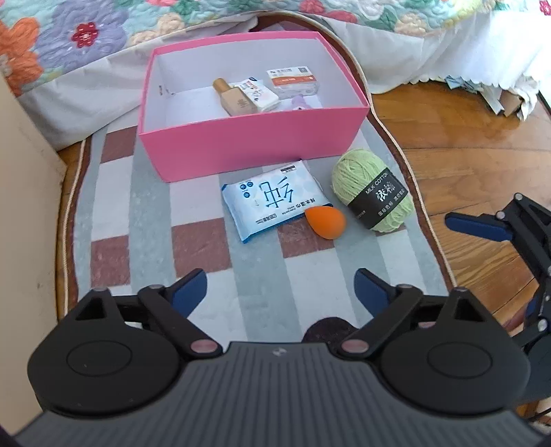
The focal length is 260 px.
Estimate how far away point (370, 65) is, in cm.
41.3
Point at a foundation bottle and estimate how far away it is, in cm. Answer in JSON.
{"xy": [231, 98], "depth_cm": 37.1}
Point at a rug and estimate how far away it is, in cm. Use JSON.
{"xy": [145, 220], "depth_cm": 31.2}
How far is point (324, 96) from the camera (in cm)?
40.7
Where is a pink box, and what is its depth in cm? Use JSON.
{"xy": [255, 144], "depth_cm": 31.3}
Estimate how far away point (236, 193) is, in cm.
32.0
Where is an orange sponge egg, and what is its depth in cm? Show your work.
Location: (325, 222)
Edge pixels: (312, 207), (341, 235)
Span in pixels = √((341 - 312)² + (235 - 207)²) = 40 px
Physical span ≈ 4.9 cm
Depth = focal length × physical span / span in pixels = 260 × 4.9 / 40 = 31.9 cm
